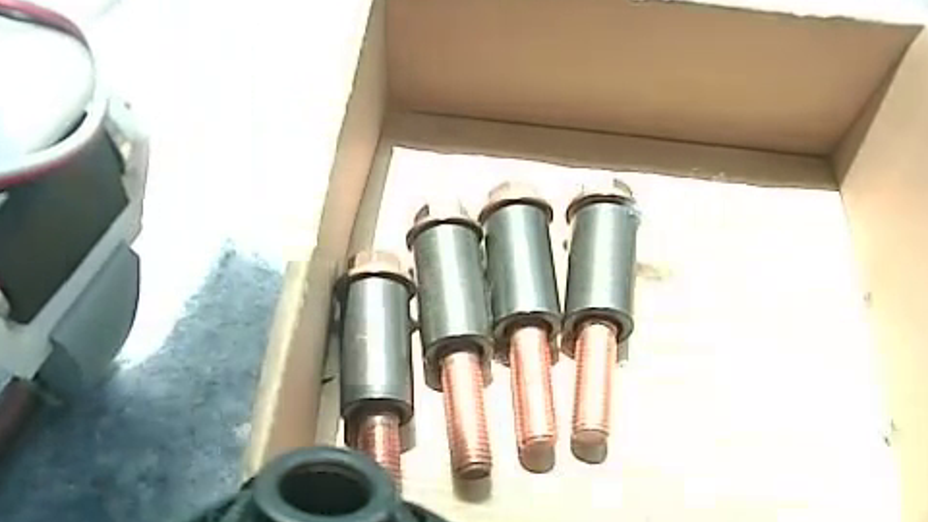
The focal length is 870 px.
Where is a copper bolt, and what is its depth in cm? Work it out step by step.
Pixel: (596, 339)
Edge pixels: (586, 456), (598, 321)
Span in the image = sqrt((598 - 586)**2 + (456 - 321)**2) = 136 px
True span ~ 3.3 cm
Depth = focal length * true span / span in the image = 870 * 3.3 / 136 = 21.1 cm
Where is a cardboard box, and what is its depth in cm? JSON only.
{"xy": [776, 497], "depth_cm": 20.5}
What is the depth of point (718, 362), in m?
0.225
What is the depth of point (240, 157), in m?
0.262
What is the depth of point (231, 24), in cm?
29.4
